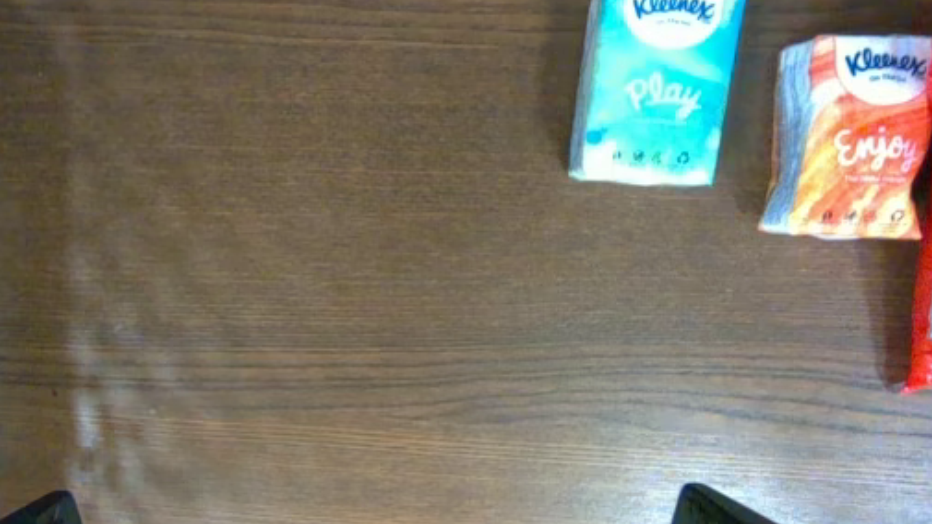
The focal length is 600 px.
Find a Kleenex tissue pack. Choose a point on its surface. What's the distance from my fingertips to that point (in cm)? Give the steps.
Where the fingertips would meet: at (375, 521), depth ≈ 9.5 cm
Kleenex tissue pack: at (665, 23), depth ≈ 22.5 cm
Forward = object depth - fingertip depth = 22.5 - 9.5 = 13.0 cm
Right of the fingertips ≈ 10.9 cm
Down from the fingertips ≈ -14.2 cm
Total distance = √(forward² + right² + down²) = √(13.0² + 10.9² + (-14.2)²) = 22.1 cm
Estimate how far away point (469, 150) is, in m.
0.267
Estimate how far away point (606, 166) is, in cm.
23.8
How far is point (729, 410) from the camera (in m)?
0.279
